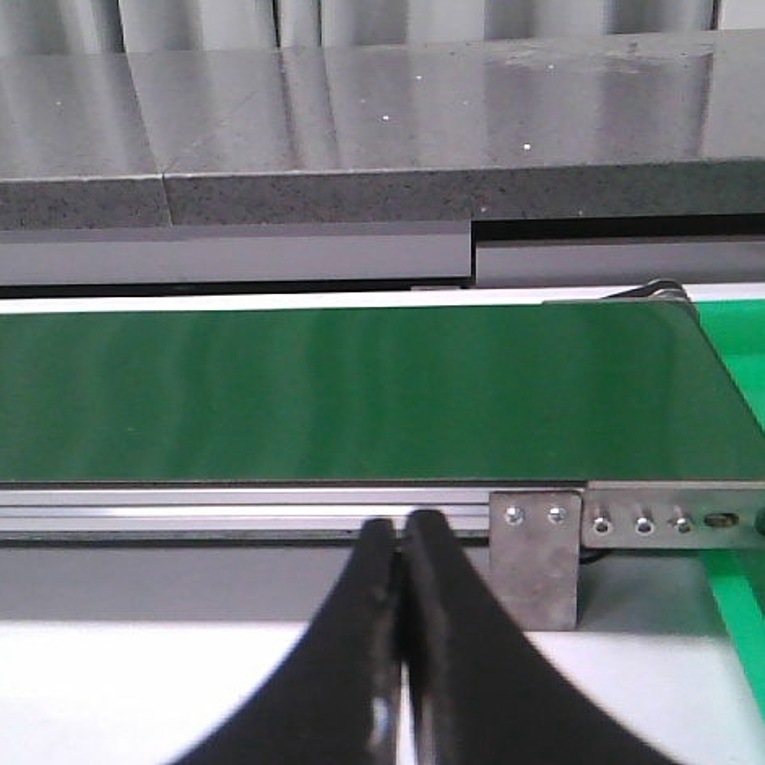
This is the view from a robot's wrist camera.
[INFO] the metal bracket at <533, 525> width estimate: 1.3 in
